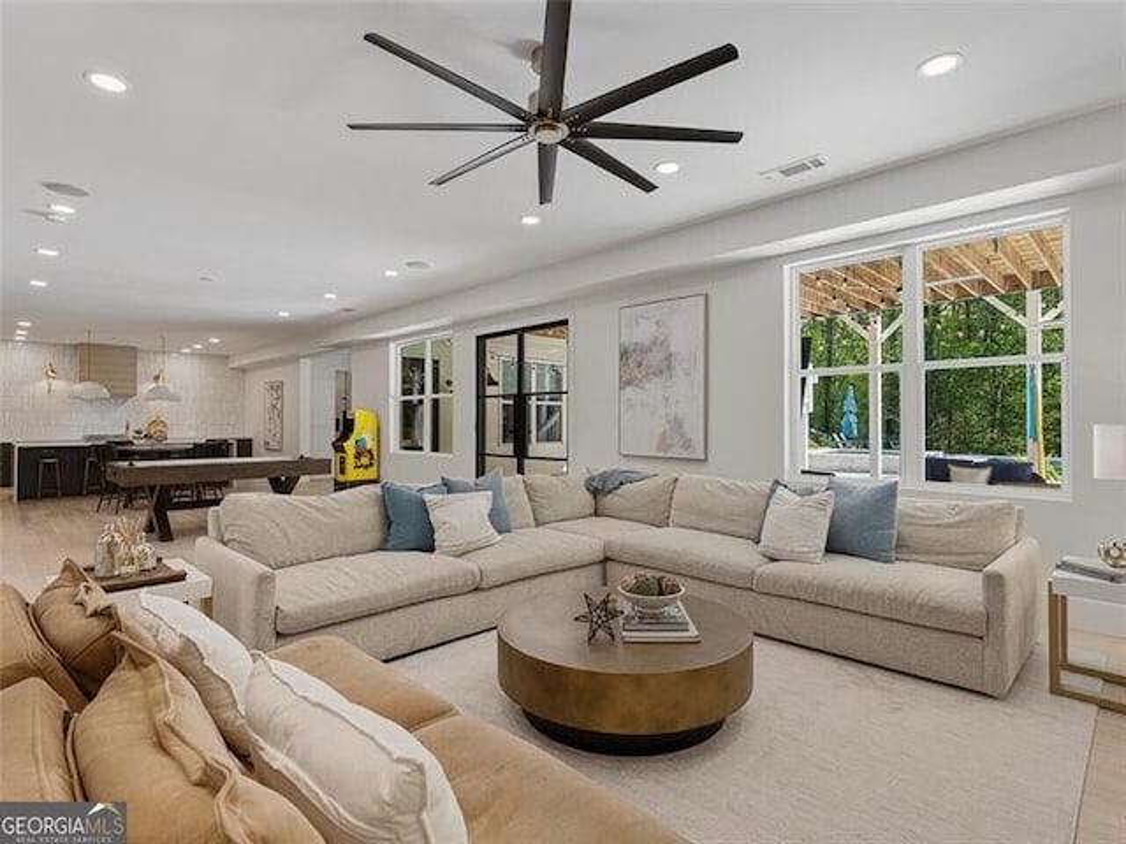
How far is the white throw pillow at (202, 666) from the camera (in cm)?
124.3
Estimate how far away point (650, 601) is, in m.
2.619
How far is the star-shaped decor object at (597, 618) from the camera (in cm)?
267.4
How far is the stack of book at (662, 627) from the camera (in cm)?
259.6
